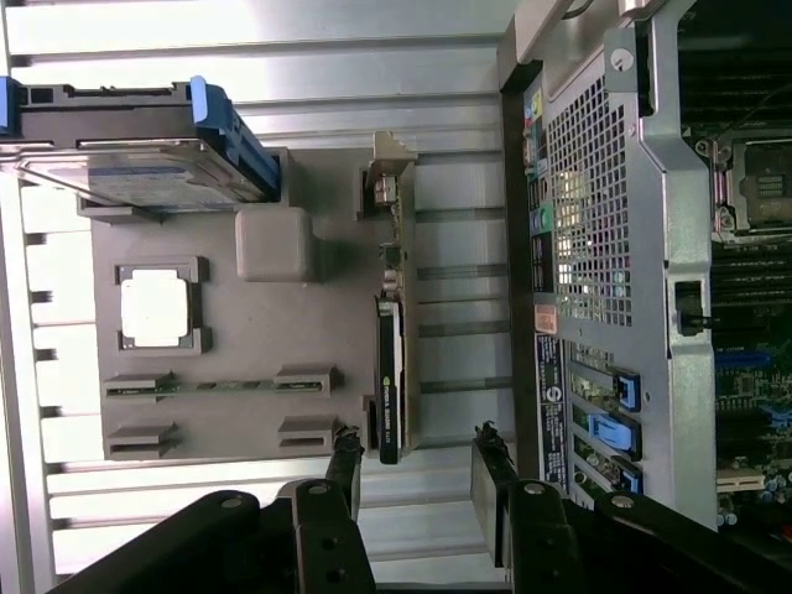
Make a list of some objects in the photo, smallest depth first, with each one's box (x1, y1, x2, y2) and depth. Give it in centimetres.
hard drive: [0, 77, 280, 213], 18.5 cm
gray plastic block: [235, 204, 318, 282], 19.0 cm
gray plastic block: [77, 197, 161, 225], 29.3 cm
gray plastic block: [360, 395, 379, 457], 30.0 cm
gray plastic block: [103, 372, 173, 403], 30.4 cm
gray plastic block: [106, 423, 176, 460], 30.7 cm
gray plastic block: [273, 364, 339, 397], 30.8 cm
gray plastic block: [278, 416, 339, 455], 31.2 cm

